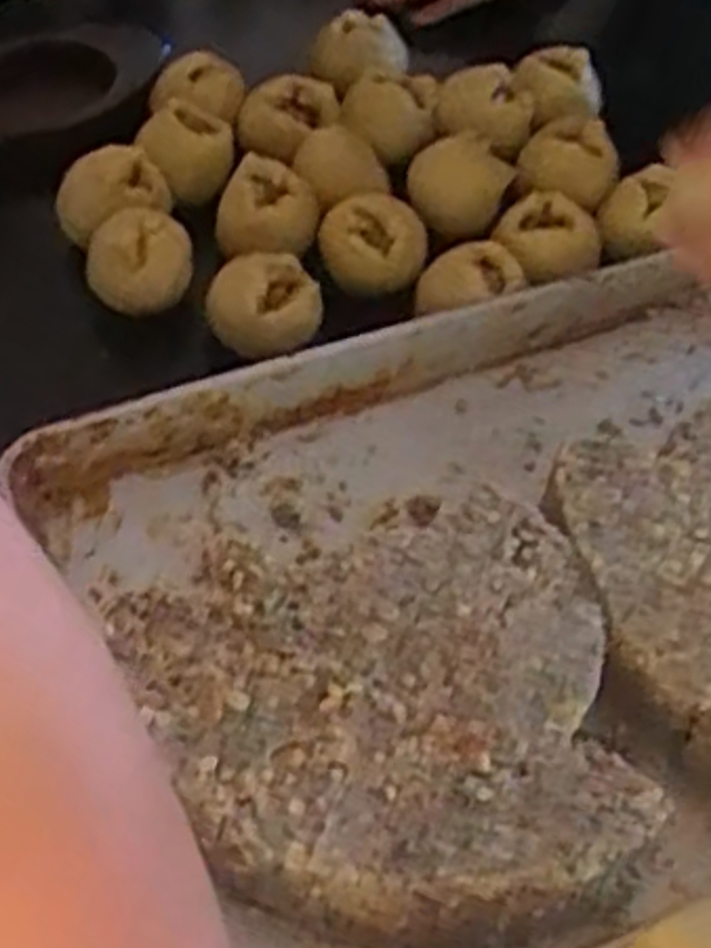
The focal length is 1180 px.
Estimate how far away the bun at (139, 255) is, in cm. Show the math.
Edge pixels: (139, 206), (139, 317)
Physical size ~ 7.4 cm
Apparent size = 317 - 206 = 111 px
Distance = focal length * physical size / apparent size = 1180 * 7.4 / 111 = 78.7 cm
